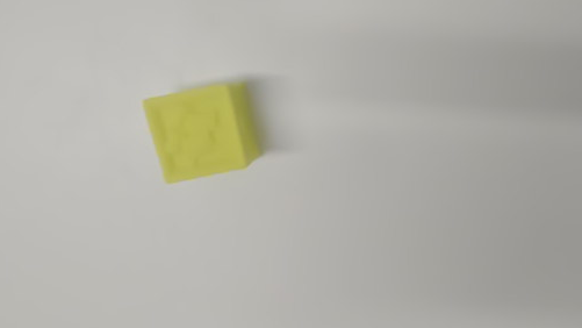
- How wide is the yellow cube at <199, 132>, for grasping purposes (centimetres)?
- Maybe 7.3cm.
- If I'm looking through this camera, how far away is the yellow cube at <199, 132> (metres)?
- That's 0.373m.
